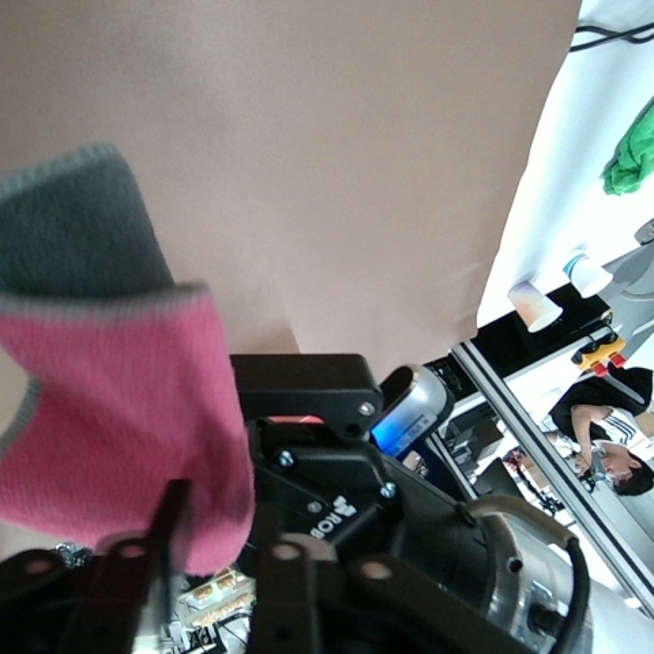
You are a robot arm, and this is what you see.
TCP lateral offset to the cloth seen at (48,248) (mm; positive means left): +45
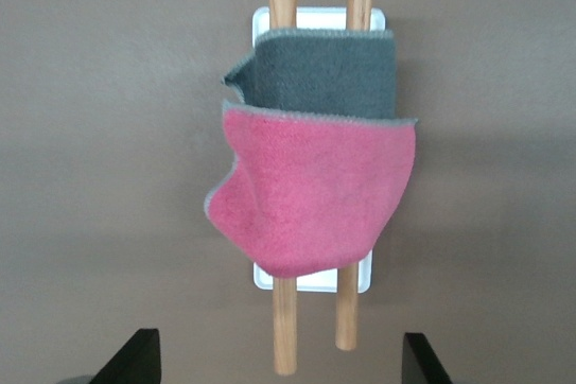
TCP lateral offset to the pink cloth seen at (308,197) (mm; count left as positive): -10
